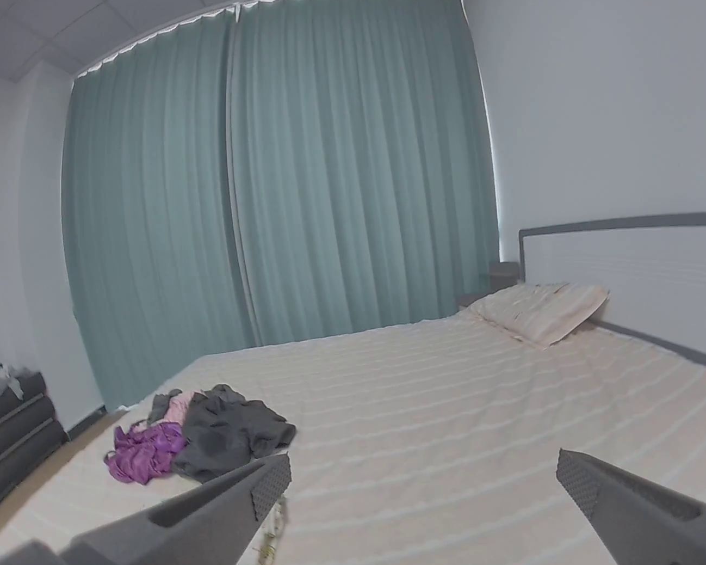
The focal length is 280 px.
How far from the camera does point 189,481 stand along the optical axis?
50.1 cm

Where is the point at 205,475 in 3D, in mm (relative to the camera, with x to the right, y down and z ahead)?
(-318, 370, 474)

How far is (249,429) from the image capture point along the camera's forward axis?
599 mm

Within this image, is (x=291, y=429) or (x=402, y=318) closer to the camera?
(x=291, y=429)

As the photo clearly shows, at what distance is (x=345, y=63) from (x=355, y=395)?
2037 mm

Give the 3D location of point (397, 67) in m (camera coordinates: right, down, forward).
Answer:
(0.231, -1.492, 1.704)

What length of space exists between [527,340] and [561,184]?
81.0 cm

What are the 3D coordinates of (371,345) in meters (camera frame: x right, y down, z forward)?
(0.080, 0.285, 1.255)

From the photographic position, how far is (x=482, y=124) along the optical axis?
1.738 meters

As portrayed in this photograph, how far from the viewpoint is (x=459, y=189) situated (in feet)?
5.863

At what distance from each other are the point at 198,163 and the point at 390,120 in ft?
4.195

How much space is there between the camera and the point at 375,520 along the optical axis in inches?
13.63

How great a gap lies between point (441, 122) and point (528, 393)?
1809 millimetres

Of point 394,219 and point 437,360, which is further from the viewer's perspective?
point 394,219

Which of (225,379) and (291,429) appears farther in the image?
(225,379)

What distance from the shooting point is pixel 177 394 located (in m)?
0.760

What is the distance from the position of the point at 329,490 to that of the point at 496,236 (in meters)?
1.896

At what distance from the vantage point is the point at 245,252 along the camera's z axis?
179.4 cm

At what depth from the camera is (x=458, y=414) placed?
0.582m

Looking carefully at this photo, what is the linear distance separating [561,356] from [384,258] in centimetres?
124.9

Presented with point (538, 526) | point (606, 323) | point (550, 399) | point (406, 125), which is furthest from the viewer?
point (406, 125)

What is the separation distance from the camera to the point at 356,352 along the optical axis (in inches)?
47.11

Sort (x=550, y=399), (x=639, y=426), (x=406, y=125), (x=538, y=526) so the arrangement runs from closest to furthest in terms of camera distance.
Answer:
1. (x=538, y=526)
2. (x=639, y=426)
3. (x=550, y=399)
4. (x=406, y=125)
